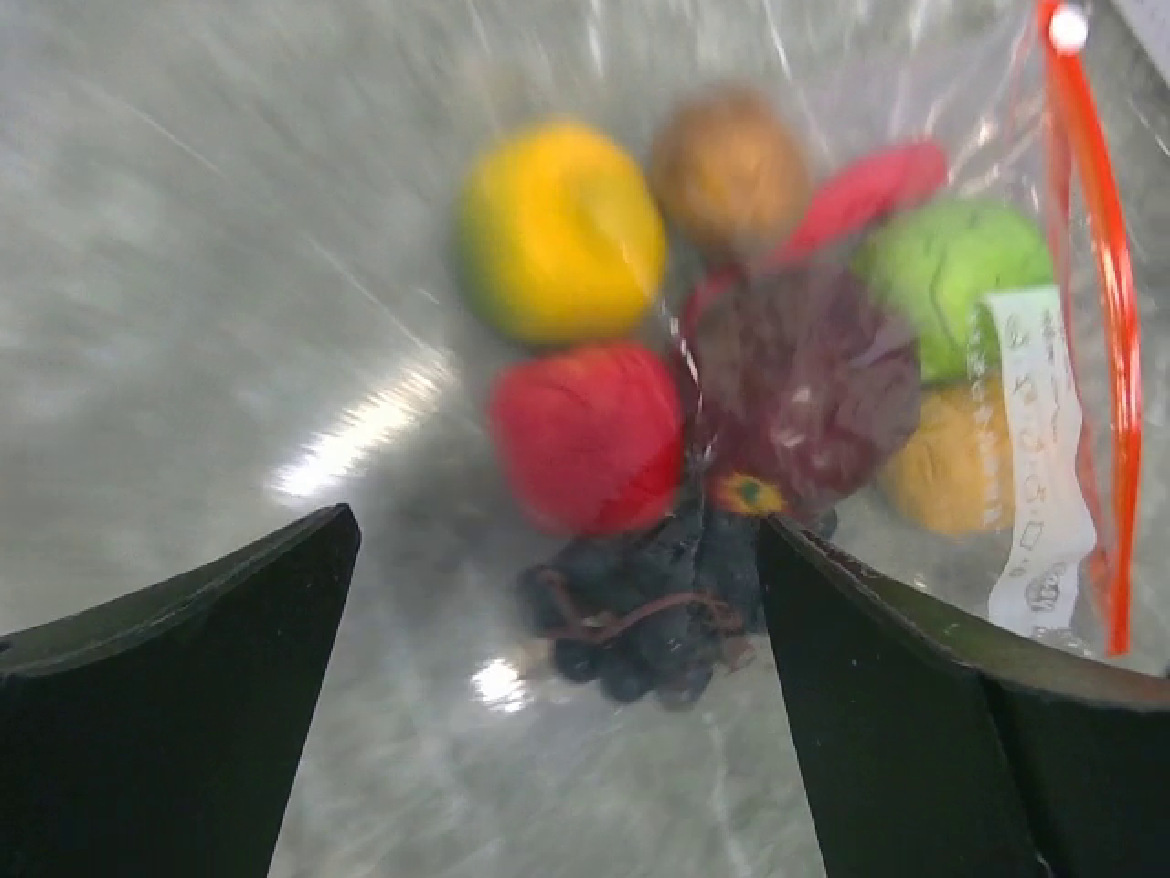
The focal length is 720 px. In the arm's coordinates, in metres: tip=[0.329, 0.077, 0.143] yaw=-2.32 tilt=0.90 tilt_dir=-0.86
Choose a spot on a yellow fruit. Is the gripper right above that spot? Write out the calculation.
Yellow fruit: pixel (562, 233)
Spot straight below the gripper: (531, 501)
Error right in the picture ≈ 0.007 m
Error up in the picture ≈ 0.083 m
Picture right, in the arm's axes = (cos(yaw), sin(yaw)) = (cos(-2.32), sin(-2.32)) = (-0.681, -0.732)
Picture up, in the arm's axes = (-sin(yaw), cos(yaw)) = (0.732, -0.681)
Move = error right × picture right + error up × picture up = 0.007 × (-0.681, -0.732) + 0.083 × (0.732, -0.681) = (0.056, -0.062) m
Goal = tip + move = (0.329, 0.077) + (0.056, -0.062) = (0.385, 0.015) m
Distance to move = √(0.056² + (-0.062)²) = 0.084 m
Lined up (within 0.02 m)? 0.084 ≥ 0.02, so no
